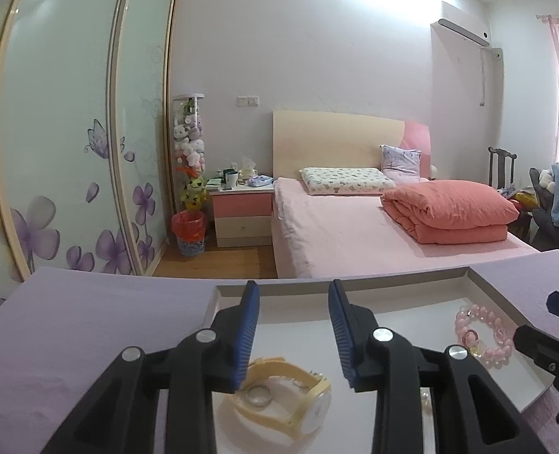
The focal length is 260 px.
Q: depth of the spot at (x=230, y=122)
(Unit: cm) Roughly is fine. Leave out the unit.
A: 192
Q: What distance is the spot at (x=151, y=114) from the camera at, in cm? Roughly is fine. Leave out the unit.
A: 153
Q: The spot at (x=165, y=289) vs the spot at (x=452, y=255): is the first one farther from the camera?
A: No.
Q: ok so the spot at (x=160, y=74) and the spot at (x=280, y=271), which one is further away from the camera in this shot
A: spot at (x=160, y=74)
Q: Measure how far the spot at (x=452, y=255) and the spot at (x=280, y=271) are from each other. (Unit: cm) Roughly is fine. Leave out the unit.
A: 87
